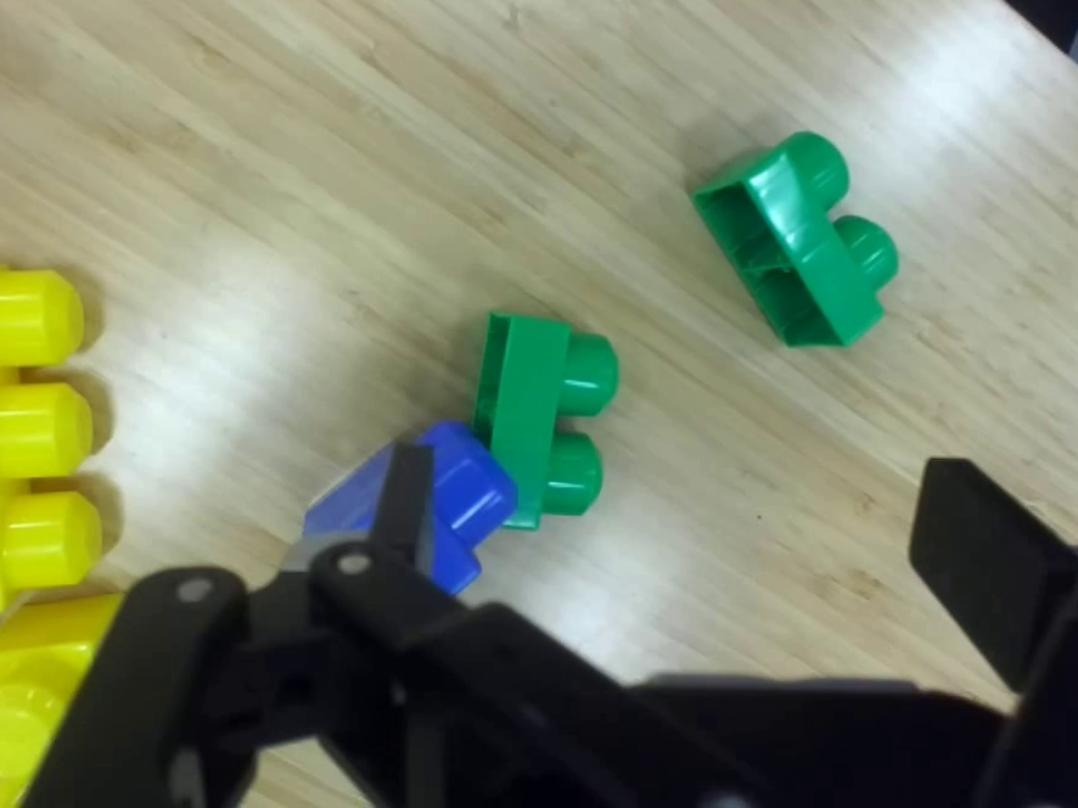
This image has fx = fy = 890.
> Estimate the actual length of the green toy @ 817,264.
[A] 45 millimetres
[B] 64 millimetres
B
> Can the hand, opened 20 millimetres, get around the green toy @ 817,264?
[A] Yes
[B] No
B
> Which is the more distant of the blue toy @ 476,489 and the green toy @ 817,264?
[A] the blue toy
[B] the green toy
B
